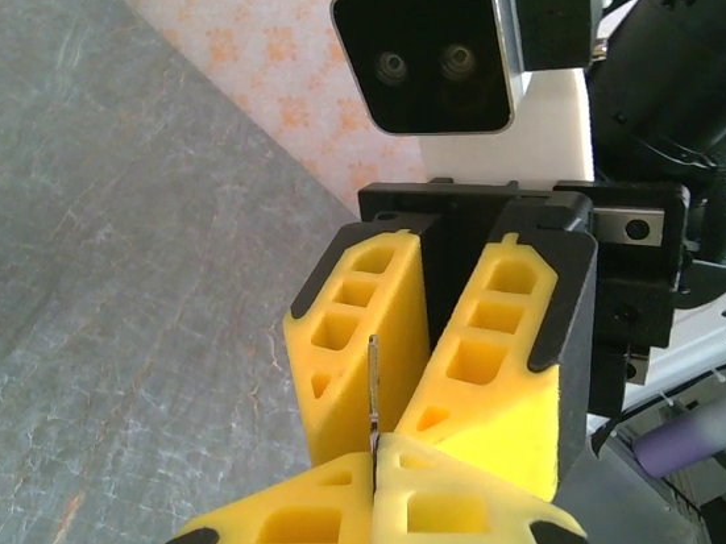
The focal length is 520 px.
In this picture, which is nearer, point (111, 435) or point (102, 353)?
point (111, 435)

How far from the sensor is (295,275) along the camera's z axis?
59.0 cm

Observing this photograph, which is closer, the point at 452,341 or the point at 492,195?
the point at 452,341

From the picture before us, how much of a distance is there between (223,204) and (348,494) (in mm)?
547

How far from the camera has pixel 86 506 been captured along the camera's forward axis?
31.7 centimetres

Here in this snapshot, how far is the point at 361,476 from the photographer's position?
78 millimetres

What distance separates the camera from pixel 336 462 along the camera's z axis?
82 mm

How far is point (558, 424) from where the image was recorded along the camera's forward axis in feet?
0.330

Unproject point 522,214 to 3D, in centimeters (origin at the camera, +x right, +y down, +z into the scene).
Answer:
(4.1, -1.5, 13.2)

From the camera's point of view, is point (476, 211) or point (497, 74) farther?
point (476, 211)

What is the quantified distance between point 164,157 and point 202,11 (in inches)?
12.28

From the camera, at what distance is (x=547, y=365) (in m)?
0.097

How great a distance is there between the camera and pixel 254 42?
2.454 feet

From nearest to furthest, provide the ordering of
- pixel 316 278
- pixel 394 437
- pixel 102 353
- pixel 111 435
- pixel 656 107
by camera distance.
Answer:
pixel 394 437 < pixel 316 278 < pixel 656 107 < pixel 111 435 < pixel 102 353

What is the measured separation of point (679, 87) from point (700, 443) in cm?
86.5

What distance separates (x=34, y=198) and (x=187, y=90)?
0.314 meters

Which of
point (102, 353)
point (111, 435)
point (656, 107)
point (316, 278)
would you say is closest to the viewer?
point (316, 278)

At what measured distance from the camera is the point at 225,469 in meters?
0.391

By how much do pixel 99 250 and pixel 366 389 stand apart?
1.299ft

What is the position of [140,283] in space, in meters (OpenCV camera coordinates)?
(-0.191, 0.010, 0.446)

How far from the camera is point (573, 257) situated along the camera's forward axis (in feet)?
0.381

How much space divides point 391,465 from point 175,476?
33.9 cm

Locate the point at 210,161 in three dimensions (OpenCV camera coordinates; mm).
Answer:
(-183, -133, 621)
